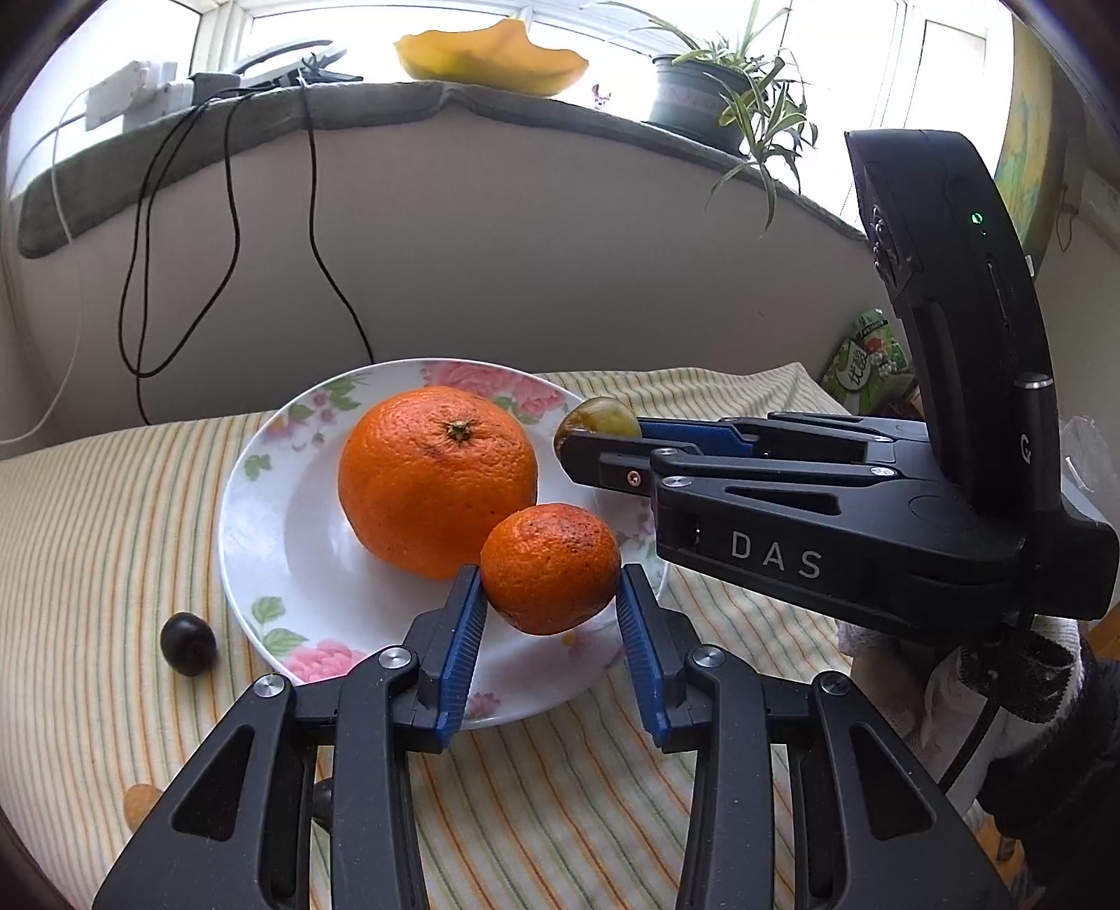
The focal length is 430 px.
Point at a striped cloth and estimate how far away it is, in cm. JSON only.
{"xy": [561, 807], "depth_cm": 11.0}
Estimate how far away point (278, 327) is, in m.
0.303
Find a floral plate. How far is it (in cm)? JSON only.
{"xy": [313, 601], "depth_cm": 13.0}
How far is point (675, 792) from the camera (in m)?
0.117
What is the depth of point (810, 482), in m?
0.085
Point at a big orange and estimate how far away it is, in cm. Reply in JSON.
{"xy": [437, 463], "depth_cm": 13.0}
